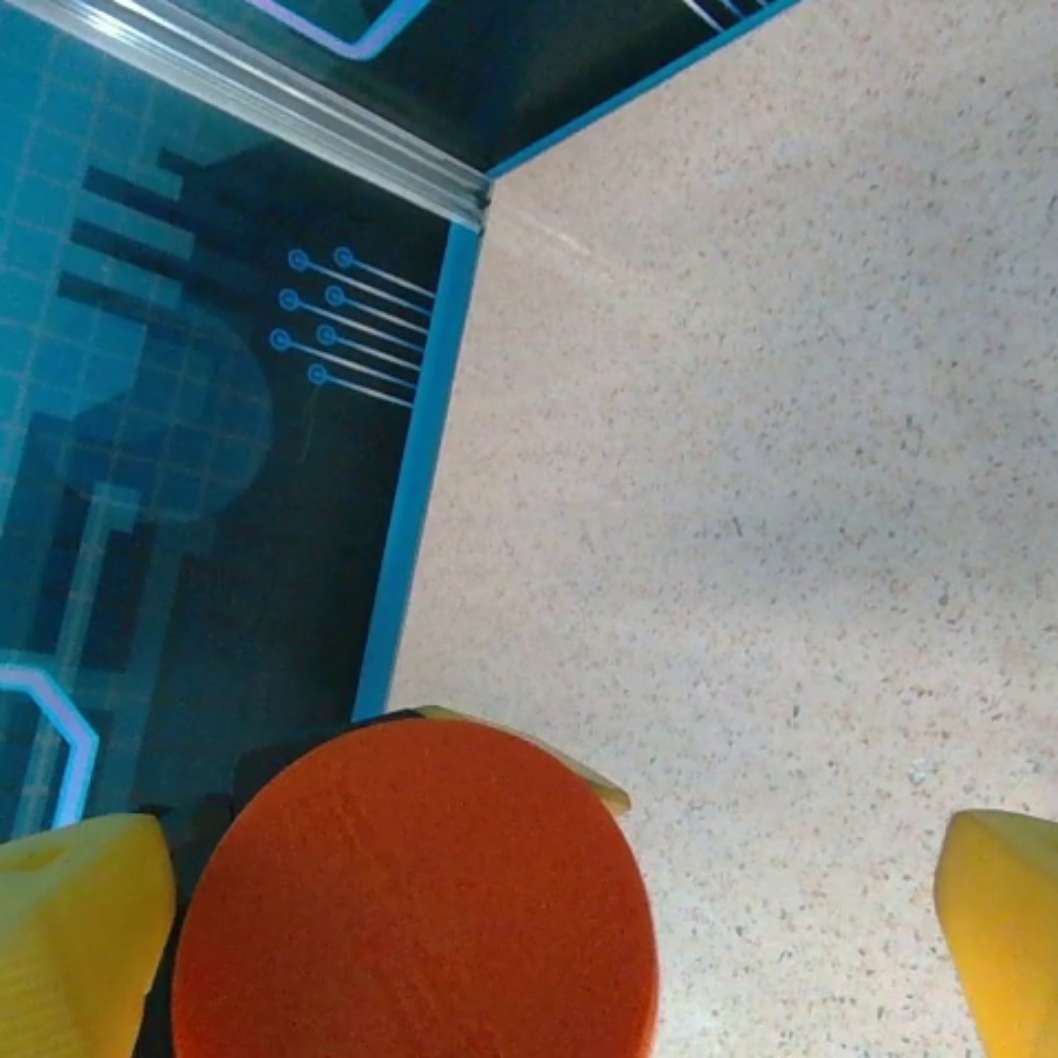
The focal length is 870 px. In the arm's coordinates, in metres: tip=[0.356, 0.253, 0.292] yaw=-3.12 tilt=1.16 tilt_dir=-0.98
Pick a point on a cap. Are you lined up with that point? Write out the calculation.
Cap: pixel (415, 893)
Where the gripper would land if it went straight down: (551, 858)
Gap right in the image: about -0.010 m
Gap up in the image: about -0.004 m
Image right, in the arm's axes = (cos(yaw), sin(yaw)) = (cos(-3.12), sin(-3.12)) = (-1.000, -0.022)
Image up, in the arm's axes = (-sin(yaw), cos(yaw)) = (0.022, -1.000)
Move = gap right * image right + gap up * image up = -0.010 * (-1.000, -0.022) + (-0.004) * (0.022, -1.000) = (0.010, 0.004) m
Target = tip + move = (0.356, 0.253) + (0.010, 0.004) = (0.366, 0.257) m
Distance to move = sqrt(0.010^2 + 0.004^2) = 0.011 m
Lined up (within 0.02 m)? 0.011 < 0.02, so yes
